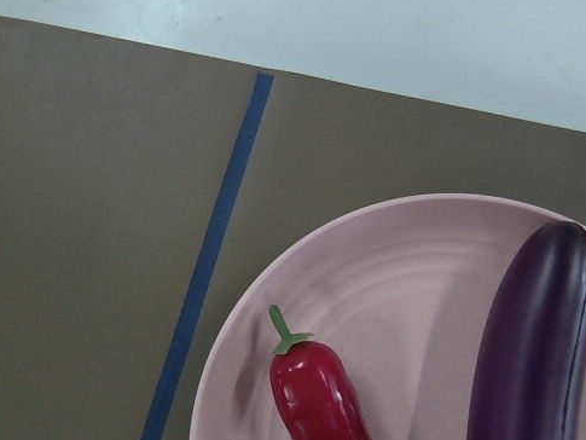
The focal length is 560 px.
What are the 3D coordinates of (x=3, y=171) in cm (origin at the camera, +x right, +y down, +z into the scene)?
(-16.7, -2.8, 32.1)

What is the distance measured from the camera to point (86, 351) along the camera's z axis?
0.29 meters

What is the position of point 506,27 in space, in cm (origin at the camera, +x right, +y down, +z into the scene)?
(15.3, -13.8, 40.6)

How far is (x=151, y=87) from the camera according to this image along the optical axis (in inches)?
12.71

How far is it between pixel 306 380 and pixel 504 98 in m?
0.26

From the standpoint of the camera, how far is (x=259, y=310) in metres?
0.26

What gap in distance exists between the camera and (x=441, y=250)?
270mm

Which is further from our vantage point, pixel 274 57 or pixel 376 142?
pixel 274 57

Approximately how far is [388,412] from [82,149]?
8.54 inches

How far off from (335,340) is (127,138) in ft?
0.53

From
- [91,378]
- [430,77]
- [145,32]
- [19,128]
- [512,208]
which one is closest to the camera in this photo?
[512,208]

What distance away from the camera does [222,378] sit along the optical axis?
0.833ft

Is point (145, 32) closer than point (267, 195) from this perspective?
No

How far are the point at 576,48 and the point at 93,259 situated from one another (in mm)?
349

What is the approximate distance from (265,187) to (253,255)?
37 millimetres

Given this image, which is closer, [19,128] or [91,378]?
[91,378]

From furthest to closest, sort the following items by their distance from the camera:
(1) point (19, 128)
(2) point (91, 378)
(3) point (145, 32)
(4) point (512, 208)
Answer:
(3) point (145, 32), (1) point (19, 128), (2) point (91, 378), (4) point (512, 208)

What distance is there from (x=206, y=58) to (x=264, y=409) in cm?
19.5

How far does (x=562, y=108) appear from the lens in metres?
0.38

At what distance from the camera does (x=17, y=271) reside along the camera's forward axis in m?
0.30

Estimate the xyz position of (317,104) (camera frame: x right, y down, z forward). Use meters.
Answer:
(0.013, -0.063, 0.308)

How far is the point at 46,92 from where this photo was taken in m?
0.33

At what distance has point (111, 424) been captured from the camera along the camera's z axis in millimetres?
280
